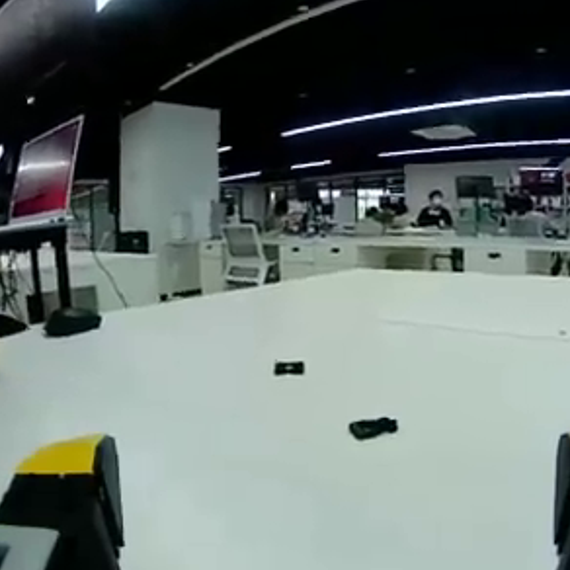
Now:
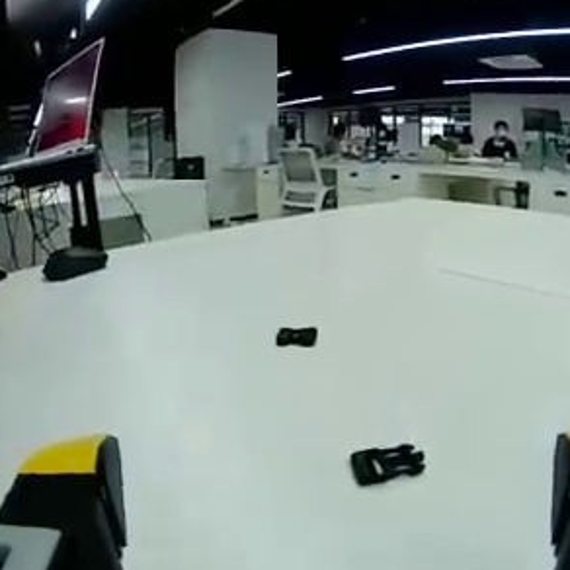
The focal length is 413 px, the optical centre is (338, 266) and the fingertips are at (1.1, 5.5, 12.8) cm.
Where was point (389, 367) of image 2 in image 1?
[362, 388]
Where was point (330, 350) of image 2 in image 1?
[316, 381]
